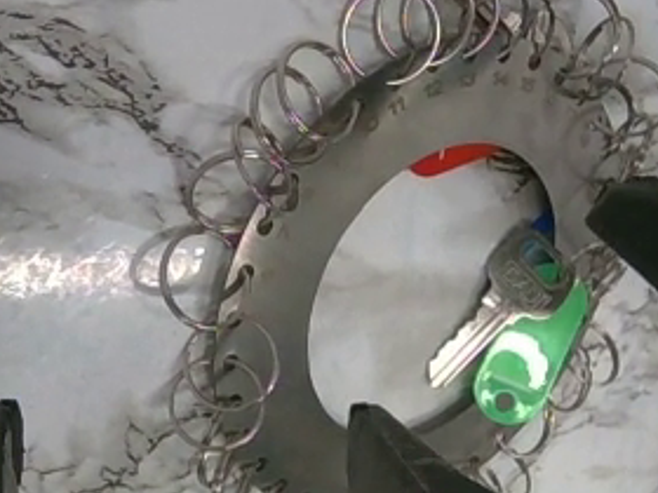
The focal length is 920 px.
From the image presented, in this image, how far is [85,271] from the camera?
0.624 ft

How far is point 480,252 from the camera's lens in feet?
0.882

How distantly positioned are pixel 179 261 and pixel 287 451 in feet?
0.221

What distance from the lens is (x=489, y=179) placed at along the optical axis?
261mm

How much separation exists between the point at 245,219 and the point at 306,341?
0.039 metres

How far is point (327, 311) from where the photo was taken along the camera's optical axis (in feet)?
0.783

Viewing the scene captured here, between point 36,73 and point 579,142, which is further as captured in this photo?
point 579,142

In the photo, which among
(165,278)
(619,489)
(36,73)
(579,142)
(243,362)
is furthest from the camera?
(619,489)

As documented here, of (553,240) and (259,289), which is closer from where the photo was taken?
(259,289)

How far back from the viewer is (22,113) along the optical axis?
0.563 ft

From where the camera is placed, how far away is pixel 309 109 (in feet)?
0.701

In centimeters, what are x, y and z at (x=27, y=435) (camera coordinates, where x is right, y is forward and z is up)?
(-6.6, 19.3, -4.1)

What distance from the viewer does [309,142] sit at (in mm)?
213

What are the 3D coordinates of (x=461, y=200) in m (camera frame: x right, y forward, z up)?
(0.035, 0.257, 0.012)

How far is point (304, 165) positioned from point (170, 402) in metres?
0.064

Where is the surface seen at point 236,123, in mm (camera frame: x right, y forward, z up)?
(-21, 202, 27)

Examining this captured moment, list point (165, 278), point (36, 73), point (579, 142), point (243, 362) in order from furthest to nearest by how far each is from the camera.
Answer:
point (579, 142), point (243, 362), point (165, 278), point (36, 73)

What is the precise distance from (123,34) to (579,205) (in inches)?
5.90

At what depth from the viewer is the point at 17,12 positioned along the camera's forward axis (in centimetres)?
16.6

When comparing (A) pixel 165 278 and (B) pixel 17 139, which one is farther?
(A) pixel 165 278

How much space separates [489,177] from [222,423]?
10.0 centimetres

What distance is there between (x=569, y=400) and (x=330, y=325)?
12.0 cm

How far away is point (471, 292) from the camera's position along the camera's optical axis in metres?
0.272
